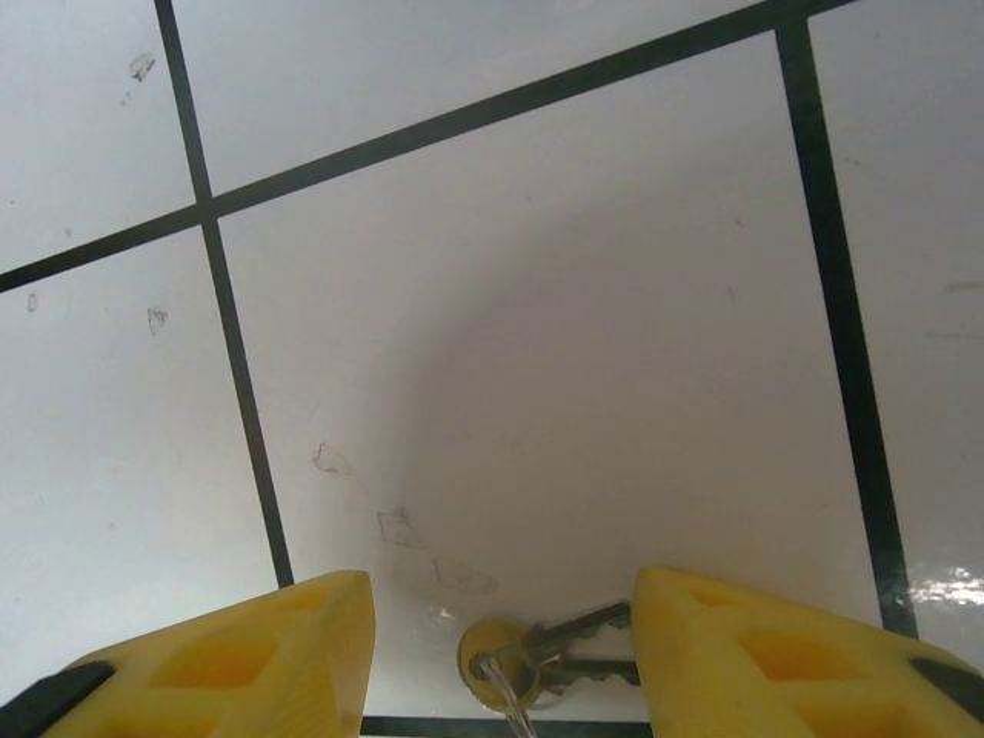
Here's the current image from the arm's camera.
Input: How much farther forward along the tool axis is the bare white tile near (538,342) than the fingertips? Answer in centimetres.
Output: 1.9 cm
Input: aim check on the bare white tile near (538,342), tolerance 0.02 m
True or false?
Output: False
